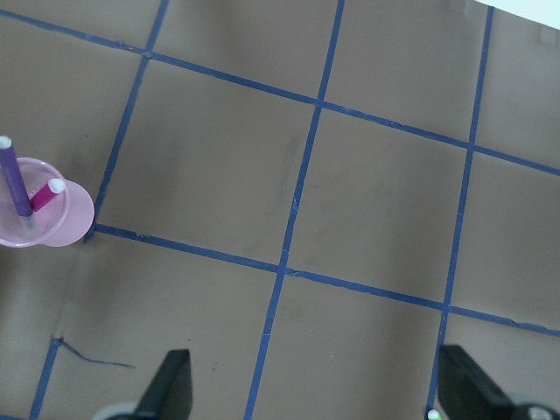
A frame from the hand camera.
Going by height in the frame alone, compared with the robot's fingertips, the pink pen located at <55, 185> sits higher.
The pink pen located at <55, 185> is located 14 inches from the end effector's fingertips.
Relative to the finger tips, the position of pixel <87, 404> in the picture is lower.
